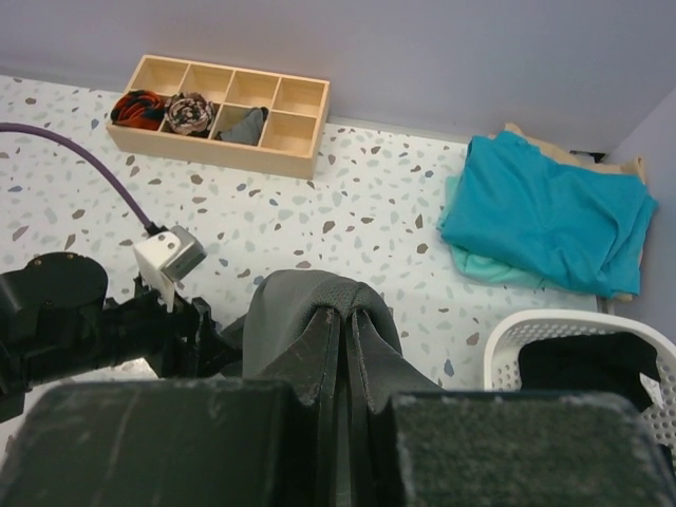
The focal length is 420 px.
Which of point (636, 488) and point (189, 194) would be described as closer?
point (636, 488)

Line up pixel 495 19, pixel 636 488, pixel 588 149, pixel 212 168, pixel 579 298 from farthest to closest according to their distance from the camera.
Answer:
pixel 588 149, pixel 212 168, pixel 579 298, pixel 495 19, pixel 636 488

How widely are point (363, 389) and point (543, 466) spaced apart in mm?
46

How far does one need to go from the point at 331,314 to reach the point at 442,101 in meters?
0.632

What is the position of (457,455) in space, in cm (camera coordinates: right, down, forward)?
(0.8, 1.4, 3.0)

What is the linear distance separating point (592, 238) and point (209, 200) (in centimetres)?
53.0

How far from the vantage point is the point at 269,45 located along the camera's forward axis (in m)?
0.628

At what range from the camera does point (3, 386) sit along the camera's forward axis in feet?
0.944

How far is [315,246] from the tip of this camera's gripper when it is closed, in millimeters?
452

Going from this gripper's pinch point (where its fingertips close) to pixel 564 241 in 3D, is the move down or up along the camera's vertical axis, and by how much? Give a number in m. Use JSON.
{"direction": "up", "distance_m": 0.042}

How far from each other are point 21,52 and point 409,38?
2.178 ft

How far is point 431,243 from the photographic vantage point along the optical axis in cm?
61.0

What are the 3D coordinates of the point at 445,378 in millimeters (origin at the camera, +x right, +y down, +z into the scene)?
(126, 151, 528)

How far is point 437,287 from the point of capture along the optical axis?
1.904 ft

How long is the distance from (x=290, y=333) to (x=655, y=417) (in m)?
0.548

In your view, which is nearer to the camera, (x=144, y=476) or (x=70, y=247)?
(x=144, y=476)

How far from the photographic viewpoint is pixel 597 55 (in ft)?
1.843

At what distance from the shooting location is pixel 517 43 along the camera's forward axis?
0.566m

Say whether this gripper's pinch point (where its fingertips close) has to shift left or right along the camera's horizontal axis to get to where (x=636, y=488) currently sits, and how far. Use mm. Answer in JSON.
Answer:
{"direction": "right", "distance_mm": 22}

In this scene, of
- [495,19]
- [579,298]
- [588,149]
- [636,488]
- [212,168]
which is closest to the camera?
[636,488]

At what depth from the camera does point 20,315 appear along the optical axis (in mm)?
278

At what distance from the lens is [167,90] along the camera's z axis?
0.701 m

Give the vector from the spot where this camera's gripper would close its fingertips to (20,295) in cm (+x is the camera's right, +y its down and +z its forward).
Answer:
(-22.3, 0.6, 13.3)

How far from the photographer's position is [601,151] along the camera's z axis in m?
0.711

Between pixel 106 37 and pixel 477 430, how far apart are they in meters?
0.829

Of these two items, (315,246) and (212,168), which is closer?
(315,246)

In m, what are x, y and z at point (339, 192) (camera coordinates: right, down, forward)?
(-0.011, -0.103, 0.639)
